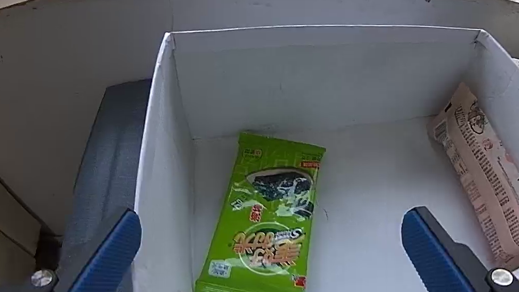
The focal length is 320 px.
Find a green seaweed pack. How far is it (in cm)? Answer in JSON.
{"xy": [257, 255], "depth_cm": 21.1}
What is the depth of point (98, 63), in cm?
33.1
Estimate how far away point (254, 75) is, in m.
0.250
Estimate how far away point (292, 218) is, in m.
0.231
